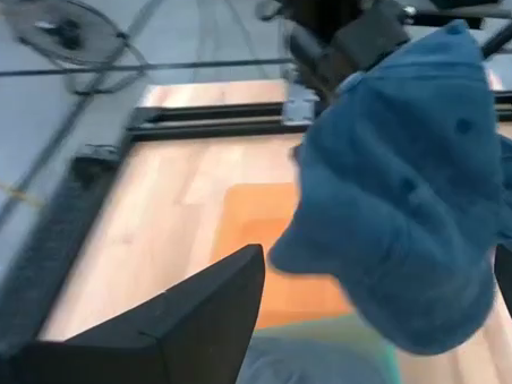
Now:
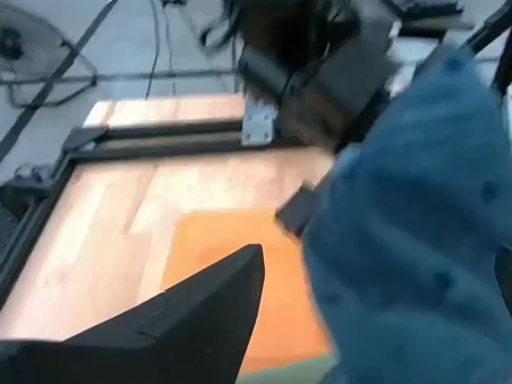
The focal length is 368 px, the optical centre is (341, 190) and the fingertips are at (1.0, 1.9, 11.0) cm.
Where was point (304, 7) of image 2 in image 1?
out of view
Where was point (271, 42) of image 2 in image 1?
[311, 17]
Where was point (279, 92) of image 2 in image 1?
[314, 59]
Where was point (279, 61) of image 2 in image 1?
[316, 33]
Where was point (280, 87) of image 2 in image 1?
[315, 55]
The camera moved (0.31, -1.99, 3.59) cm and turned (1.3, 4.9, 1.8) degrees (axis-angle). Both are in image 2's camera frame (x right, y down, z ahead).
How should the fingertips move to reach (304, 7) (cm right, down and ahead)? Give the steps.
In image 1: out of view, so can't triangulate
Estimated depth ≈ 22.5 cm
Right of the camera = (x − centre x) × depth ÷ focal length = (304 − 341) × 22.5 ÷ 368 = -2.3 cm
Down from the camera = (y − centre y) × depth ÷ focal length = (7 − 190) × 22.5 ÷ 368 = -11.2 cm
From the fingertips = (right, down, depth) − fingertips = (-2.3, -11.2, 22.5) − (1.0, 1.9, 11.0) = (-3.3, -13.1, 11.5) cm
Would closing now pinch that exact spot? no
